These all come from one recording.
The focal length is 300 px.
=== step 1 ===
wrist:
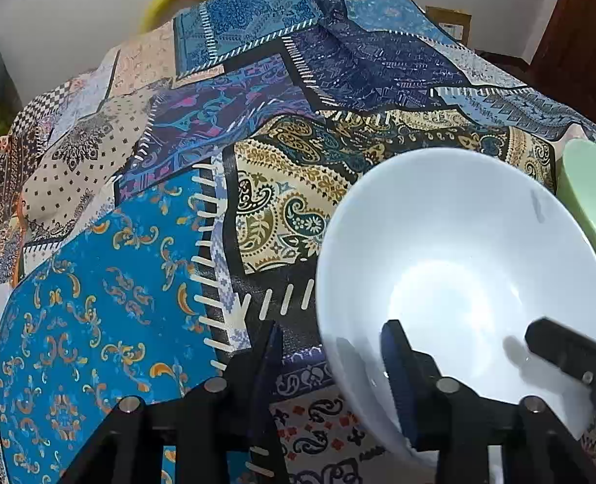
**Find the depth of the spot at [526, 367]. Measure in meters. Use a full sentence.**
The distance between the lens and the spot at [526, 367] is 0.109 metres.

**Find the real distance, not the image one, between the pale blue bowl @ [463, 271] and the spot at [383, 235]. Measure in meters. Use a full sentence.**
The pale blue bowl @ [463, 271] and the spot at [383, 235] are 0.053 metres apart.

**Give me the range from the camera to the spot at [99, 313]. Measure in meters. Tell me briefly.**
The spot at [99, 313] is at a depth of 0.145 metres.

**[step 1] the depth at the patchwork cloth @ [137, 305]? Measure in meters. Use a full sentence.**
The distance from the camera to the patchwork cloth @ [137, 305] is 0.146 metres.

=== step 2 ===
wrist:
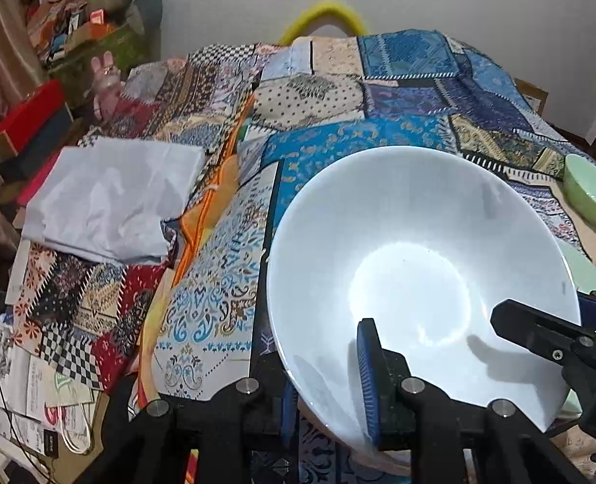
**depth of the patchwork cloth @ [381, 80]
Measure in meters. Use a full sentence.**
Looking through the camera, the patchwork cloth @ [381, 80] is about 0.651 metres away.

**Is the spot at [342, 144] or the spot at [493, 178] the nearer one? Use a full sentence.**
Measured from the camera, the closer of the spot at [342, 144] and the spot at [493, 178] is the spot at [493, 178].

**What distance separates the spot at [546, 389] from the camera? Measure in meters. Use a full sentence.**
Along the camera's viewing axis, the spot at [546, 389] is 0.084 metres out.

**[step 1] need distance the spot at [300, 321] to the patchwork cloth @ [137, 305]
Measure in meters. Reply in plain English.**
Straight-line distance, the spot at [300, 321] to the patchwork cloth @ [137, 305]: 0.092 metres.

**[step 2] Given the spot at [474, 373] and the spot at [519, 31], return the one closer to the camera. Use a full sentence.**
In the comparison between the spot at [474, 373] and the spot at [519, 31], the closer to the camera is the spot at [474, 373].

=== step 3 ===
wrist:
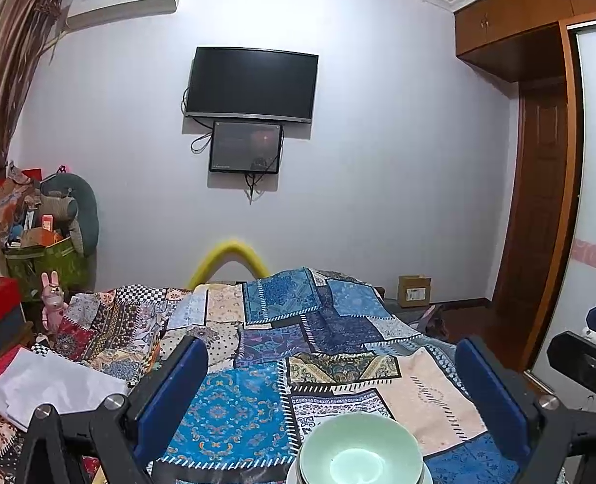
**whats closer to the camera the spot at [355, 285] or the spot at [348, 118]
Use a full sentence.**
Depth-wise, of the spot at [355, 285] and the spot at [348, 118], the nearer is the spot at [355, 285].

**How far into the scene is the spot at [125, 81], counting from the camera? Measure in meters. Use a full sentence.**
The distance from the camera to the spot at [125, 81] is 1.432 metres.

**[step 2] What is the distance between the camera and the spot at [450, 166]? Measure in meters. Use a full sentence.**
Measured from the camera, the spot at [450, 166] is 0.136 metres away.

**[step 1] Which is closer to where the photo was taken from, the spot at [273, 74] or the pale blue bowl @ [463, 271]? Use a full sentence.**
Of the spot at [273, 74] and the pale blue bowl @ [463, 271], the one in front from the camera's view is the pale blue bowl @ [463, 271].

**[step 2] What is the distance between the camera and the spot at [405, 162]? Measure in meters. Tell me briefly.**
The scene depth at the spot at [405, 162] is 0.136 metres.

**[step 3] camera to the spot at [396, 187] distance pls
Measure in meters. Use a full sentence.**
The range from the camera to the spot at [396, 187] is 1.887 metres.

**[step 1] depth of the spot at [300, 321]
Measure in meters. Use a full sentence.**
The z-distance from the camera to the spot at [300, 321] is 0.126 metres.

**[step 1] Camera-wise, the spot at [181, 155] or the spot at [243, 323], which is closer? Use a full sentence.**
Of the spot at [181, 155] and the spot at [243, 323], nearest the camera position is the spot at [243, 323].

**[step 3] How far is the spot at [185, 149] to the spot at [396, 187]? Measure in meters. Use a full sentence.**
The estimated distance from the spot at [396, 187] to the spot at [185, 149] is 1.355 metres.

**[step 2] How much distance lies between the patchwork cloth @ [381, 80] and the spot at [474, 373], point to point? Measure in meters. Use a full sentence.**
Between the patchwork cloth @ [381, 80] and the spot at [474, 373], the distance is 0.720 metres.

